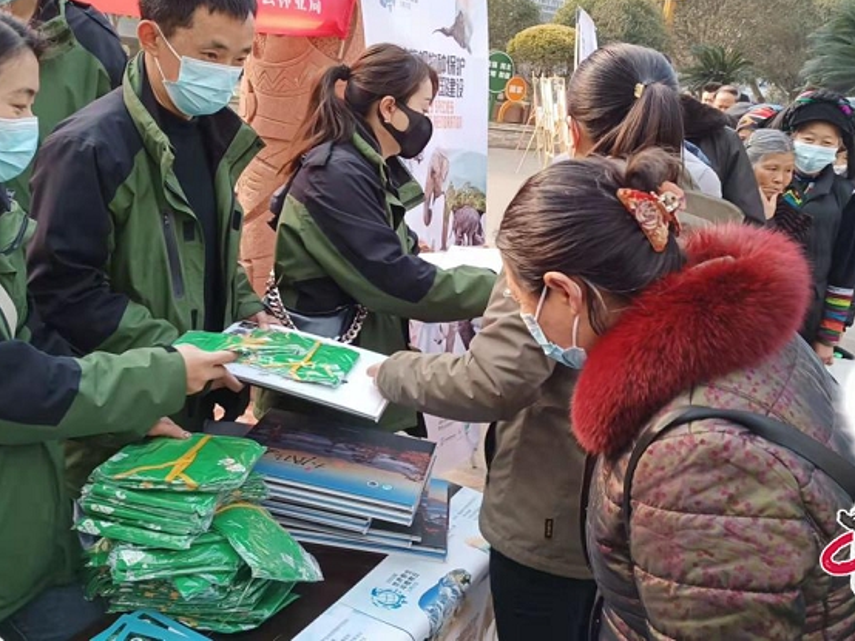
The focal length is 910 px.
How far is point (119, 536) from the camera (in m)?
1.14
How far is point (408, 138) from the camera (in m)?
1.87
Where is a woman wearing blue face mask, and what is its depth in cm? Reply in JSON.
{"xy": [827, 210], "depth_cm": 278.1}
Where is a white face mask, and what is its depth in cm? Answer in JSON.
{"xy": [553, 348], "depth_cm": 118.8}
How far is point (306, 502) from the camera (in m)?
1.34
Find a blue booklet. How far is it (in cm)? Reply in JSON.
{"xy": [344, 462], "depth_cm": 140.7}
